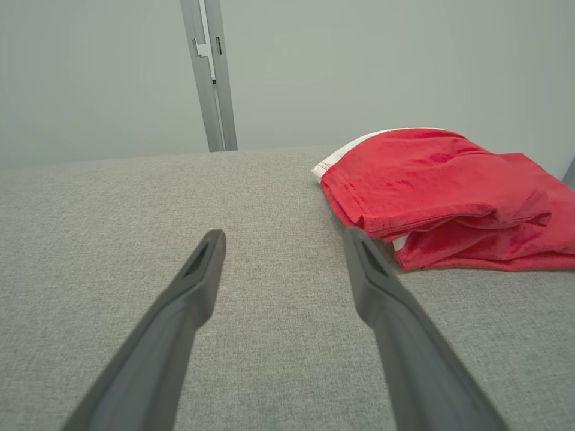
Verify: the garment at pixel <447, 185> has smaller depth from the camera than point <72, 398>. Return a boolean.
false
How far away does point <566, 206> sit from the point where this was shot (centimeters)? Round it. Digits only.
27
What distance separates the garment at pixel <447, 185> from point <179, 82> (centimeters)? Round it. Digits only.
63
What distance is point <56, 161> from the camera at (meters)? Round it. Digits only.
0.73
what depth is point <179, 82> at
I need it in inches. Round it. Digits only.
26
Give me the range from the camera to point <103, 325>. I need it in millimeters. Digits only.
197
